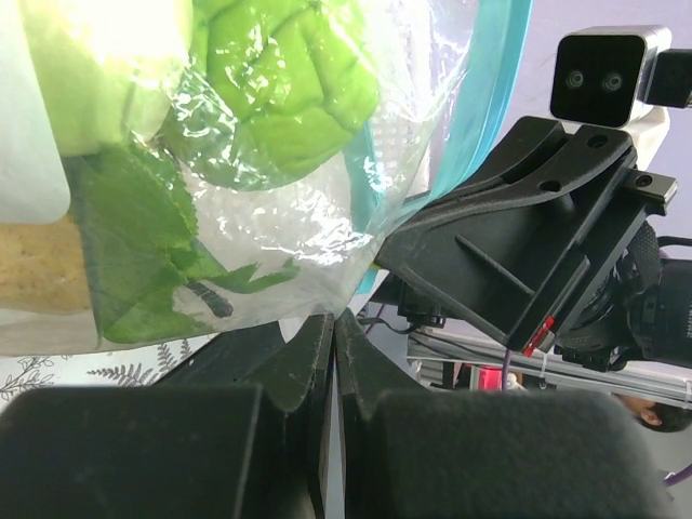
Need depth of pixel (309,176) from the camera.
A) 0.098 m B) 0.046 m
A) 0.098 m
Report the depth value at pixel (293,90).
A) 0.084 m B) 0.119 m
A) 0.084 m
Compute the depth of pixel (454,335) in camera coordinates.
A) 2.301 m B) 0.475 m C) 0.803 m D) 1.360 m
C) 0.803 m
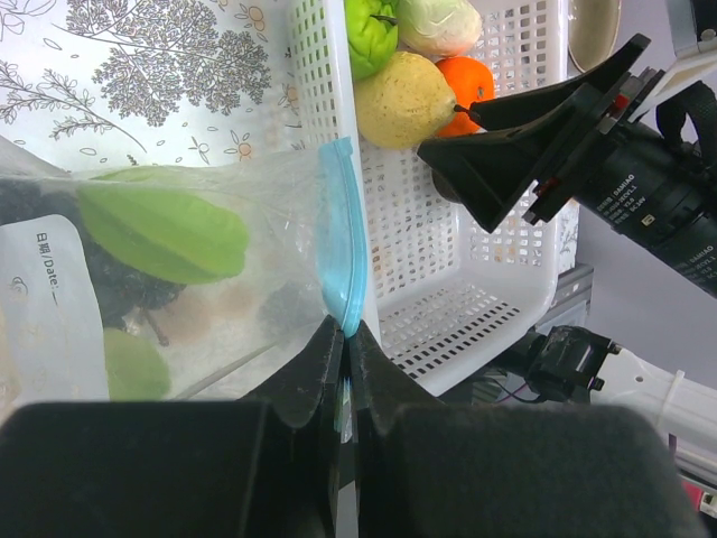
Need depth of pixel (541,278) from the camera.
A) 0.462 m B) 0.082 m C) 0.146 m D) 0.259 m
A) 0.462 m
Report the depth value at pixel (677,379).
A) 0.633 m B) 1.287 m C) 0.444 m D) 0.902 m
C) 0.444 m
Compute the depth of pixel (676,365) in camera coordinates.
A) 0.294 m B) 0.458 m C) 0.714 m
C) 0.714 m
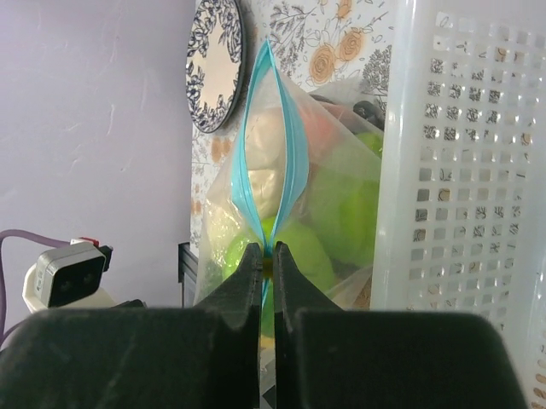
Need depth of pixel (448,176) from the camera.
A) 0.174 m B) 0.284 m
A) 0.174 m
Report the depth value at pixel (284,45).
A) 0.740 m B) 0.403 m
B) 0.403 m
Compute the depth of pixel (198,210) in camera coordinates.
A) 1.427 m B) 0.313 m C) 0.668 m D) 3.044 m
C) 0.668 m
